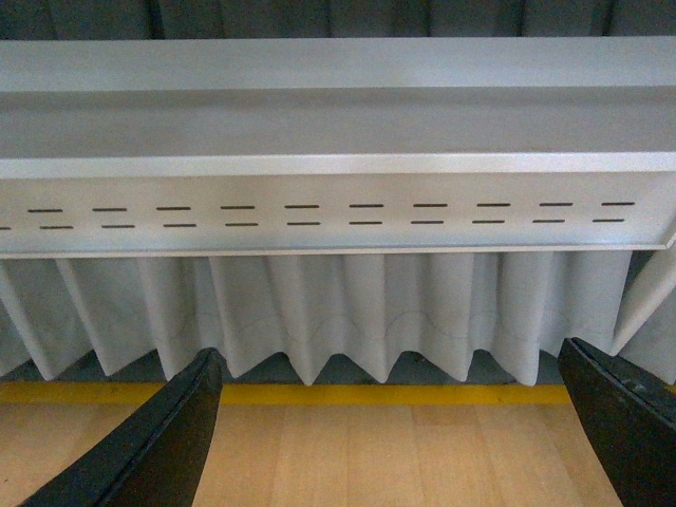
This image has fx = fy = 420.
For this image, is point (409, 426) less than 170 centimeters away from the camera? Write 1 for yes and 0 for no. 1
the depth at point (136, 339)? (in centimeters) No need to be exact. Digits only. 72
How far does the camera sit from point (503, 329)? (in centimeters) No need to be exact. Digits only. 76
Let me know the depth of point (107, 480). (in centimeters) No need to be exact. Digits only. 6
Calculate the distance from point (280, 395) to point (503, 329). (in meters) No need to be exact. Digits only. 0.43
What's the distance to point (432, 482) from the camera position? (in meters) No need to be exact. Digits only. 0.67
